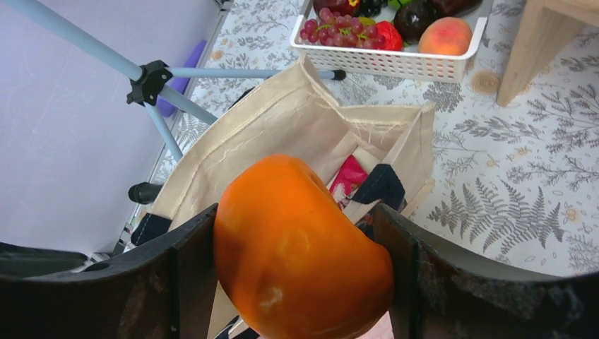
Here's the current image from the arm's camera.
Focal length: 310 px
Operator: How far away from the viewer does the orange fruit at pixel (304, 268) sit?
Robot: Estimated at 0.101 m.
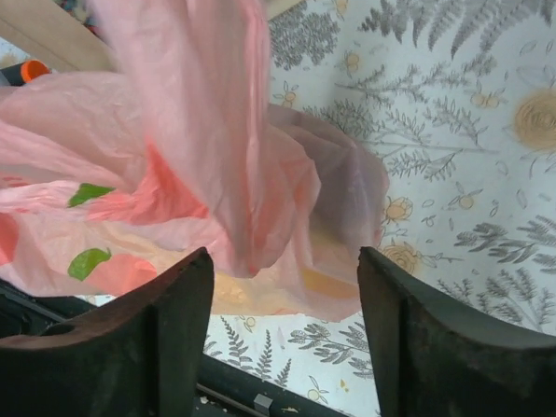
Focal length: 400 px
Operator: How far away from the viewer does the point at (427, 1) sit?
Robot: Estimated at 0.320 m.
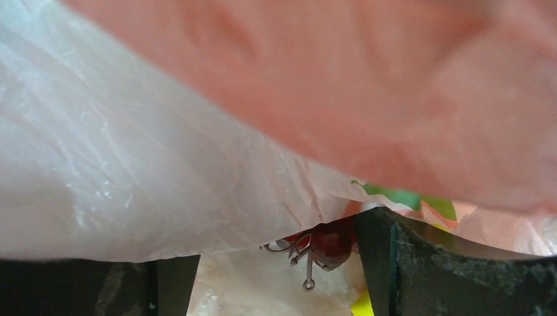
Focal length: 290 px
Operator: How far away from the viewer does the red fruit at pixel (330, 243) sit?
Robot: Estimated at 0.139 m.
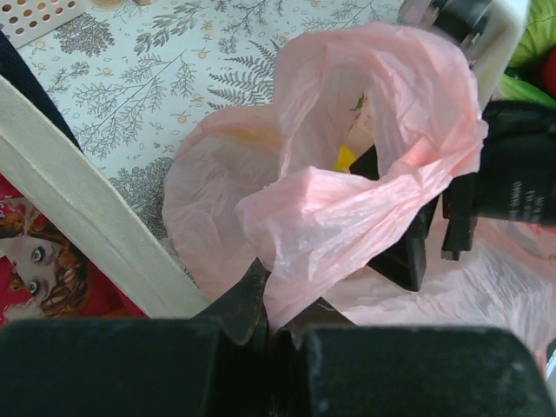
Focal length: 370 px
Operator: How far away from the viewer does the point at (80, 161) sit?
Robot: Estimated at 0.160 m.
